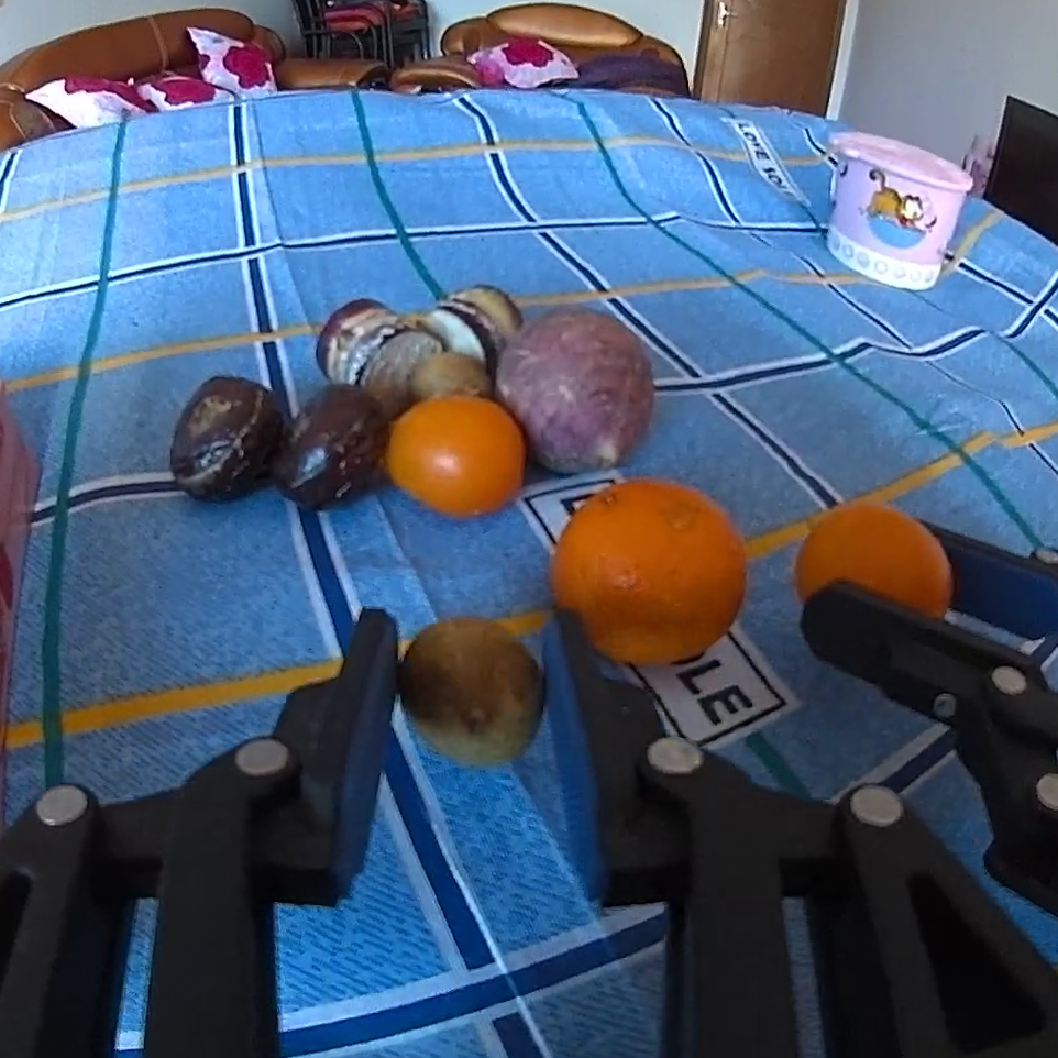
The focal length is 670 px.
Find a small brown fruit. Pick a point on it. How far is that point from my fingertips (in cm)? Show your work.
Where the fingertips would meet: pixel (467, 635), depth: about 13.1 cm
Small brown fruit: pixel (466, 679), depth: about 11.3 cm
Forward = object depth - fingertip depth = 11.3 - 13.1 = -1.8 cm
Right of the fingertips: about 0.0 cm
Down from the fingertips: about 0.3 cm
Straight-line distance = sqrt(forward^2 + right^2 + down^2) = sqrt((-1.8)^2 + 0.0^2 + 0.3^2) = 1.8 cm
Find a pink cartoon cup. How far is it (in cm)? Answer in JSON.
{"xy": [894, 212], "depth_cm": 34.0}
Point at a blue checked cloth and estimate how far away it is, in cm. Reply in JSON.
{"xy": [466, 996], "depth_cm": 9.3}
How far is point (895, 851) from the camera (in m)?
0.056
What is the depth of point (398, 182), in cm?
36.8
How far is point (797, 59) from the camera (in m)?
3.297
